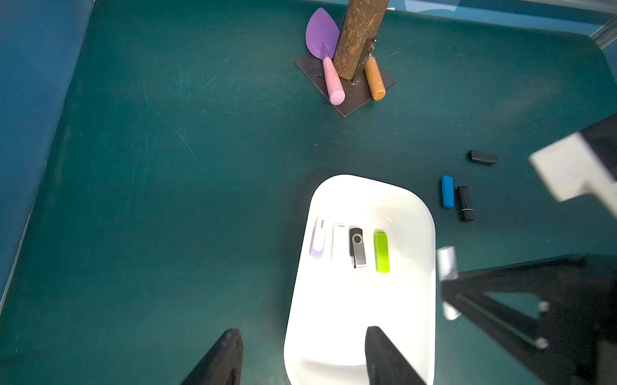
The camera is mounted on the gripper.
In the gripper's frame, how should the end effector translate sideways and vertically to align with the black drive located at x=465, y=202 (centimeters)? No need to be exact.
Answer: 26 centimeters to the right and 7 centimeters down
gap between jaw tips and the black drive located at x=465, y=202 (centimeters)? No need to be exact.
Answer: around 37 centimeters
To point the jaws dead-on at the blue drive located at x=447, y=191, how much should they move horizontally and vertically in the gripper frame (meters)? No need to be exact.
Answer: 0.23 meters to the right and 0.06 meters down
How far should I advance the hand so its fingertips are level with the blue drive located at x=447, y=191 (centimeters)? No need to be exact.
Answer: around 26 centimeters
